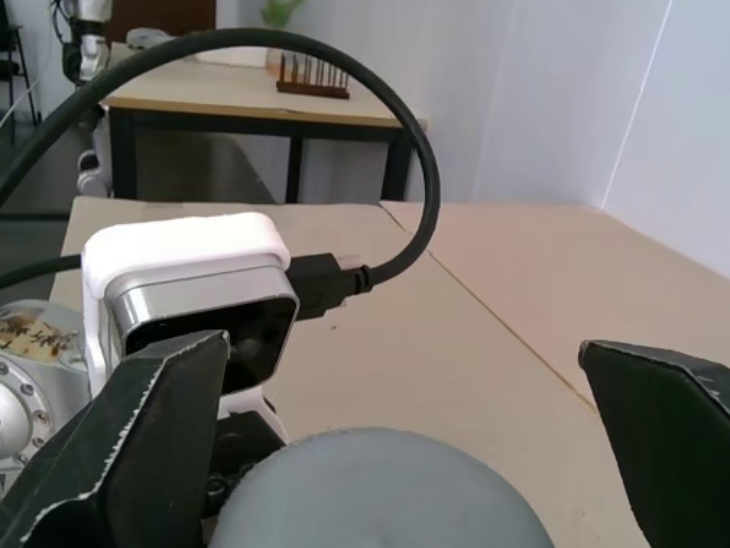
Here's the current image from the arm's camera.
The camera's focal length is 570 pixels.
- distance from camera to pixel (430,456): 80 millimetres
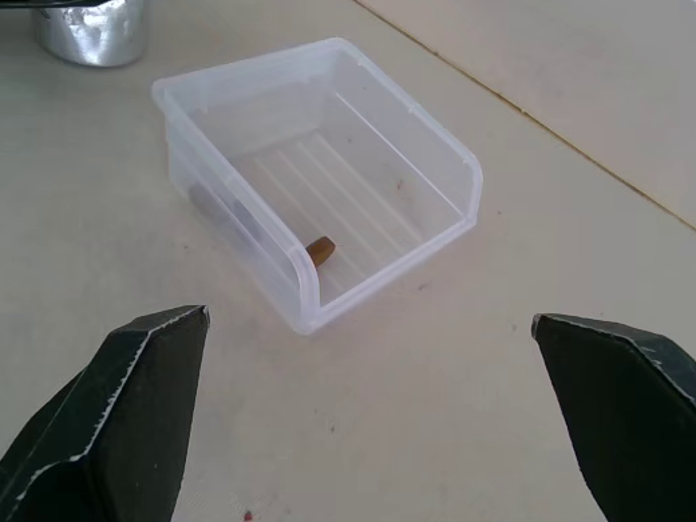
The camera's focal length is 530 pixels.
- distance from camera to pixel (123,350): 71 millimetres
